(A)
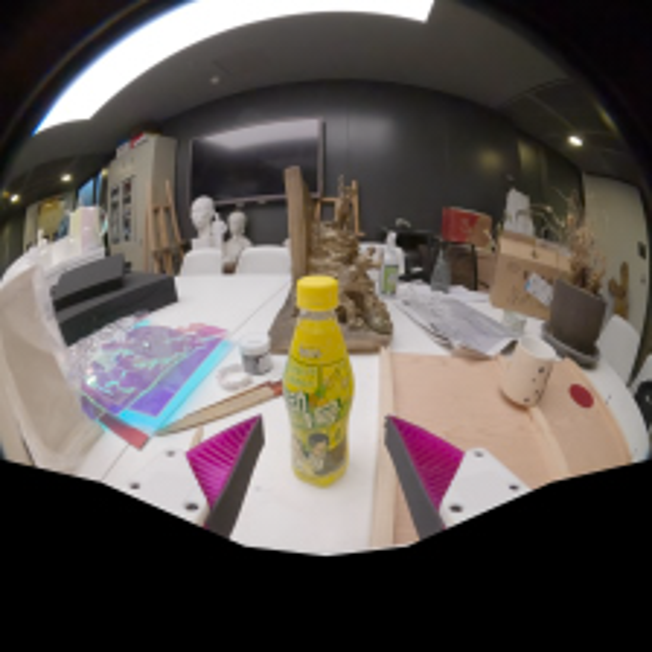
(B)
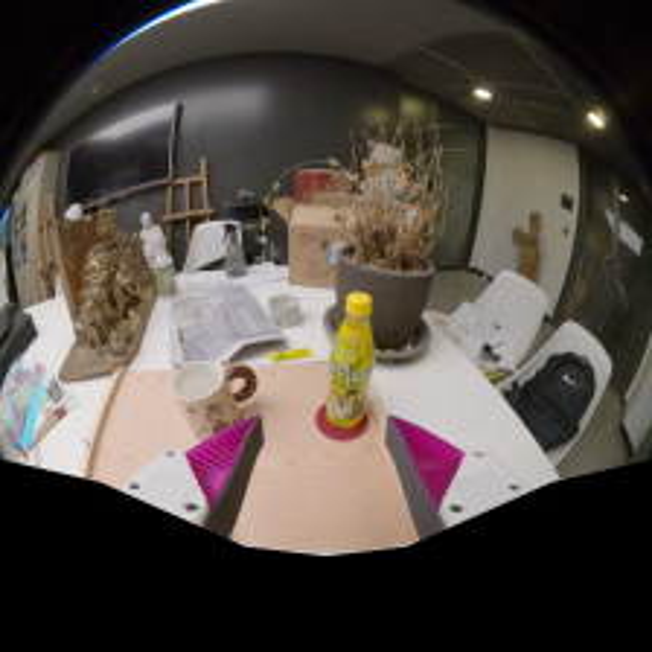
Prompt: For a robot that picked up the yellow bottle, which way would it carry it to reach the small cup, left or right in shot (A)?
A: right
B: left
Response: A

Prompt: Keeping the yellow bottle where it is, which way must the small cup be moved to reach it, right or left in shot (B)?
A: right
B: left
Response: A

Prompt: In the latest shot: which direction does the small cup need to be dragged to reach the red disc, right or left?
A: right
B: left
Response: A

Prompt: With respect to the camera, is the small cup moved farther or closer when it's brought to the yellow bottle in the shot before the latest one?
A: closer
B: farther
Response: A

